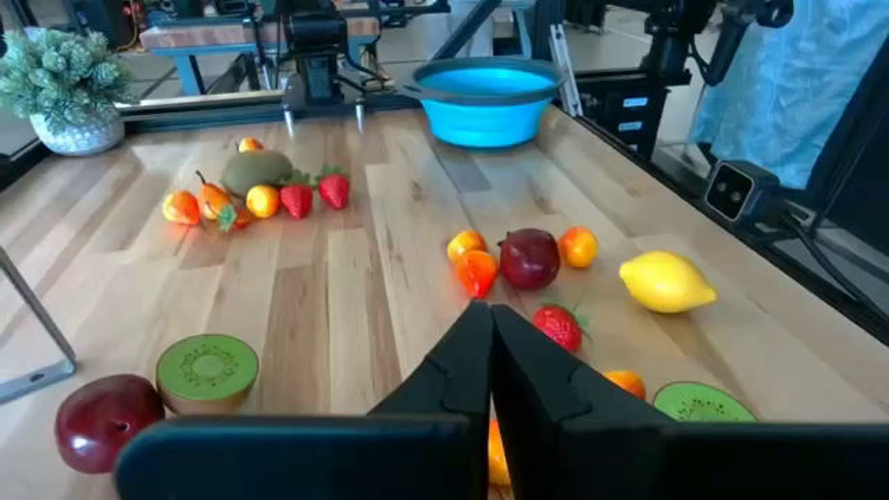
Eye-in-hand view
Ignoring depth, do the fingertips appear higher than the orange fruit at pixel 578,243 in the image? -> no
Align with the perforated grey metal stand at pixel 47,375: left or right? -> left
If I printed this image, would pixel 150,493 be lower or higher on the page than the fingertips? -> lower
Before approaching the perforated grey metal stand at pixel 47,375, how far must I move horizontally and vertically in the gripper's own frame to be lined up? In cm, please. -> left 27.2 / down 11.9
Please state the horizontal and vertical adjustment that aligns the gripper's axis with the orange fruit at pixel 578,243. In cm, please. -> right 9.6 / down 6.2
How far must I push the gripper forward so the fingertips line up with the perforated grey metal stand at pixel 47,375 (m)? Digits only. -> 0.149
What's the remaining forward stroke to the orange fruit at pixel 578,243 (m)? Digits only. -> 0.250
